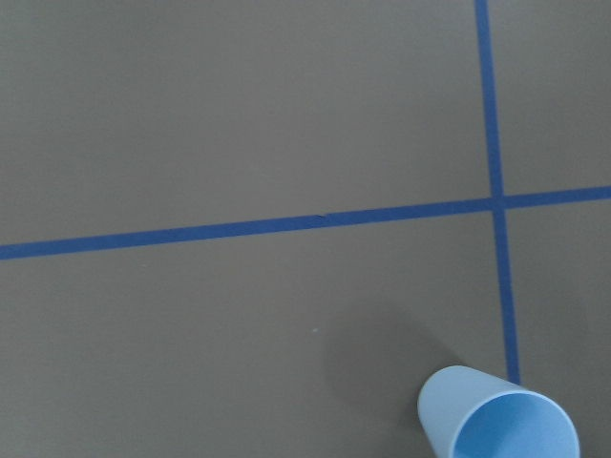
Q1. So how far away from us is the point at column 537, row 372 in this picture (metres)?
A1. 0.336

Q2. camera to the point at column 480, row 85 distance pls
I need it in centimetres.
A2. 33.2

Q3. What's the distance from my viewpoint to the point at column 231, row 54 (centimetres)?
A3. 31.8

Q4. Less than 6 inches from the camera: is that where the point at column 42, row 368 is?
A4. No

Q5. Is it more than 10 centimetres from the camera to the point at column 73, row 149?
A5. Yes

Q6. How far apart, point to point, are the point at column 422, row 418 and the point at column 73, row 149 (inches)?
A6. 12.1

